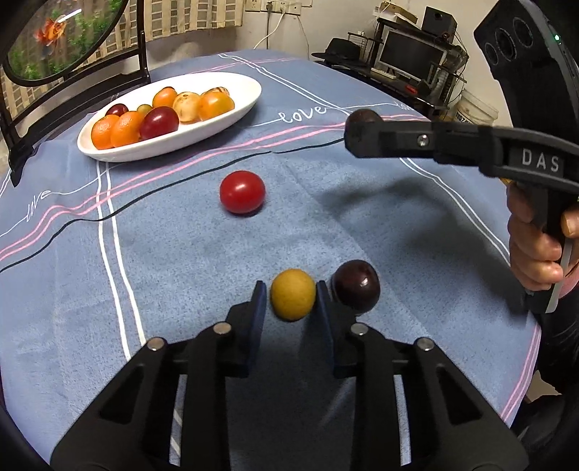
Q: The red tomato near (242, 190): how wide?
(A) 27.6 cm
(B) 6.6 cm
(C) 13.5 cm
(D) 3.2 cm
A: D
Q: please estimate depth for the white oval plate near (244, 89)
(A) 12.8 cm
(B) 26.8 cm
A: B
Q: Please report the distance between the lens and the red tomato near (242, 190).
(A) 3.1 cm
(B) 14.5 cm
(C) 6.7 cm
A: B
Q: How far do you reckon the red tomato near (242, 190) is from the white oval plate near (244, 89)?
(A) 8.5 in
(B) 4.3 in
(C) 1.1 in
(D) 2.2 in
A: A
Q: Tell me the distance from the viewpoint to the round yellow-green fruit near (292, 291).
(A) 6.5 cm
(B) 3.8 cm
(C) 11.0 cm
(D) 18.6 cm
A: C
